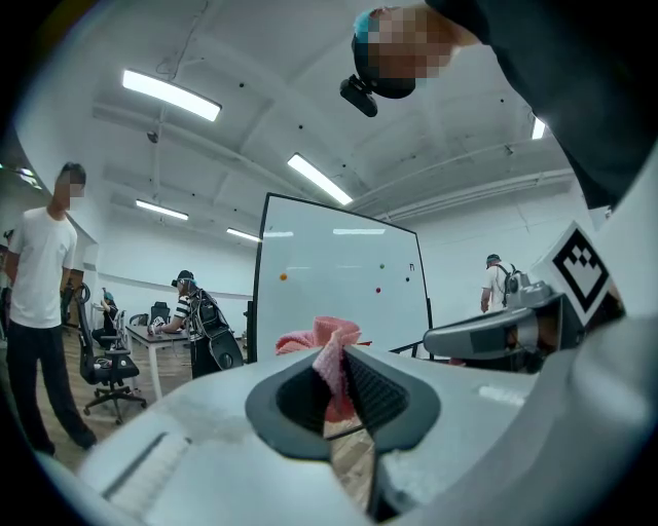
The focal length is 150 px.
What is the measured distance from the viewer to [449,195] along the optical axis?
197.2 centimetres

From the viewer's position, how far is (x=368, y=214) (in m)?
3.15

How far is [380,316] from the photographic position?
0.87 meters

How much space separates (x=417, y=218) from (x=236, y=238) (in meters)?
4.74

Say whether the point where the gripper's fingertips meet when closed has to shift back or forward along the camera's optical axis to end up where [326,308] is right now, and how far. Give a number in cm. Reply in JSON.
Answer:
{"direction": "forward", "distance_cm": 63.7}

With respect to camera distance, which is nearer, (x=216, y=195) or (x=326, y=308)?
(x=326, y=308)

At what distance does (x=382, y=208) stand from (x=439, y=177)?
1.25m

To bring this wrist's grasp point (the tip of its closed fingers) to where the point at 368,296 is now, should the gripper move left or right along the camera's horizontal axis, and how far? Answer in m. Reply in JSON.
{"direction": "right", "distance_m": 0.197}

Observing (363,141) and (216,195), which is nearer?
(363,141)

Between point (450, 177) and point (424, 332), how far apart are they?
2800mm

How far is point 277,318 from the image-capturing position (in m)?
0.64

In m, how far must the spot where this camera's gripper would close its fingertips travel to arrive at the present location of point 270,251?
0.67

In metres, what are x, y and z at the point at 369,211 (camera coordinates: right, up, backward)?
(0.785, 1.223, -3.144)

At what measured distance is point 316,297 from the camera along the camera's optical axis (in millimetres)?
737

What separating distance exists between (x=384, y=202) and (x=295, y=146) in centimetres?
203.1

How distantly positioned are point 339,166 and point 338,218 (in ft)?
7.51

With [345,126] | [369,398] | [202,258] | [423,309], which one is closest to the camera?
[369,398]

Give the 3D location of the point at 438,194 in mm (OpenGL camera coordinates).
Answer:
(1935, 1355, -2367)

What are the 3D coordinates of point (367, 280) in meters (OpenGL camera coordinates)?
(0.202, -0.073, -0.888)

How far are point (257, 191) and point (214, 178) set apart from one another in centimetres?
94.2

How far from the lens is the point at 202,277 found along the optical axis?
3.61 meters

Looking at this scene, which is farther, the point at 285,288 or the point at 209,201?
the point at 209,201

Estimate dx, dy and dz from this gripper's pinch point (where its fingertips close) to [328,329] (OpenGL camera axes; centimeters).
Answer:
(-1.1, 0.7, -0.3)

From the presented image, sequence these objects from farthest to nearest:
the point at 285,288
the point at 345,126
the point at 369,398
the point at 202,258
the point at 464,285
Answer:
the point at 202,258, the point at 464,285, the point at 345,126, the point at 285,288, the point at 369,398

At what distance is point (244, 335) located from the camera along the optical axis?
4046 mm

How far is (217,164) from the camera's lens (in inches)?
77.21

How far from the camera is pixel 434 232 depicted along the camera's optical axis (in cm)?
258.1
